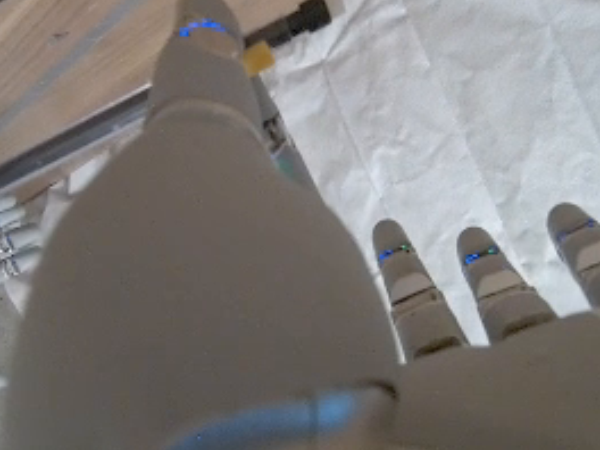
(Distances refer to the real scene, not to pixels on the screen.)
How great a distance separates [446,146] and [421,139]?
2.9 centimetres

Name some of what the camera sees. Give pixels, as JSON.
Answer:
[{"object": "pen", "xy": [119, 121]}]

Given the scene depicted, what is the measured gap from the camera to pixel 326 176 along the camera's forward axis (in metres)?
0.634

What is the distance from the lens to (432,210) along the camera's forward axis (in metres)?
0.580

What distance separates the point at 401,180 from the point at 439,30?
0.513 ft

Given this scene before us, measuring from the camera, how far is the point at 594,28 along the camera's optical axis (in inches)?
18.14

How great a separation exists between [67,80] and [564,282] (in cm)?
53.7

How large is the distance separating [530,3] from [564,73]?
0.233ft

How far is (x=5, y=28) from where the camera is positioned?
1.157 feet

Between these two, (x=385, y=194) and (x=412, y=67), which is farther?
(x=385, y=194)

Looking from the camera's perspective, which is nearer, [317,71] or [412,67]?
[412,67]

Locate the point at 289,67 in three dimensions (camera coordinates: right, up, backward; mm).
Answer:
(-12, 180, -624)

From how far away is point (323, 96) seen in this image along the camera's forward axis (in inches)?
24.11

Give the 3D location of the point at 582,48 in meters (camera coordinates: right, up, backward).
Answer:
(0.268, 0.153, -0.469)

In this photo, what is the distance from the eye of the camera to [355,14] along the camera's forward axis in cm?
57.2

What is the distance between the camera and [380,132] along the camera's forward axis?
588 mm

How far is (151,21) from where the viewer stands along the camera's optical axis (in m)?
0.441
